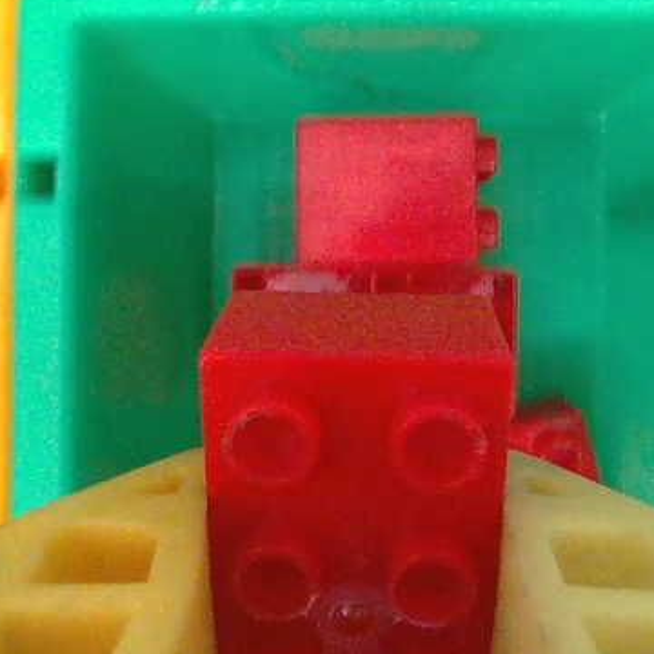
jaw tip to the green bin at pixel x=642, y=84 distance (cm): 9.9
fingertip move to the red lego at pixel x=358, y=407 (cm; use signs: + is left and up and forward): (0.0, 2.6, -1.5)
